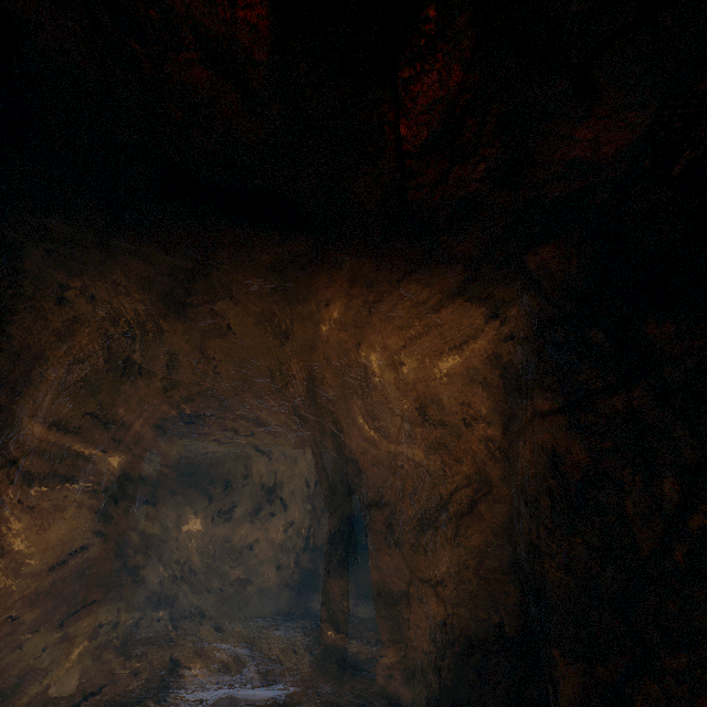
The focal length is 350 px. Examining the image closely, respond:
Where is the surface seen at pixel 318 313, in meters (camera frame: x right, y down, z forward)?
(-0.42, -0.49, 4.31)

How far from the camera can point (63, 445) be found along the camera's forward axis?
16.8ft

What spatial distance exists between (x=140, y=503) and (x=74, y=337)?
7692 mm

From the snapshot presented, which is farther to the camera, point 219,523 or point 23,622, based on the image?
point 219,523

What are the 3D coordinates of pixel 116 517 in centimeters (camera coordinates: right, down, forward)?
(-413, 286, 616)

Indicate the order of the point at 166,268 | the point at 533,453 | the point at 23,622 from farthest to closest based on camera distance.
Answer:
1. the point at 23,622
2. the point at 166,268
3. the point at 533,453

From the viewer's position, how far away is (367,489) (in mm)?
6703

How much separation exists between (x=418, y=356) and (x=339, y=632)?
536 centimetres

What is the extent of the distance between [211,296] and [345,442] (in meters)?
4.48

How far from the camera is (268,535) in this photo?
11211 mm

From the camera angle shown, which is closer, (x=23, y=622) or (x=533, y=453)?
(x=533, y=453)

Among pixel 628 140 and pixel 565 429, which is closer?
pixel 628 140

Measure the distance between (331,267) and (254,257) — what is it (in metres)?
0.73

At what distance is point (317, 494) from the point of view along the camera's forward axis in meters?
11.7

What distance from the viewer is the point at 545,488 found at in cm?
308

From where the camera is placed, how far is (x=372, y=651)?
24.3ft

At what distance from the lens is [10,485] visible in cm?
411

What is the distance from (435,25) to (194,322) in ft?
12.8

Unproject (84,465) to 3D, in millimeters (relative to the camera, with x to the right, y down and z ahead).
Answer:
(-4185, 1745, 5500)

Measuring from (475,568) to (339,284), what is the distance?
3254 millimetres

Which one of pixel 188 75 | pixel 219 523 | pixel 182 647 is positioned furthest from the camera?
pixel 219 523

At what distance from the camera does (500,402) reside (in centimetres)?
412

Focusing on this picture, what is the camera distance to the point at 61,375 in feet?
15.2
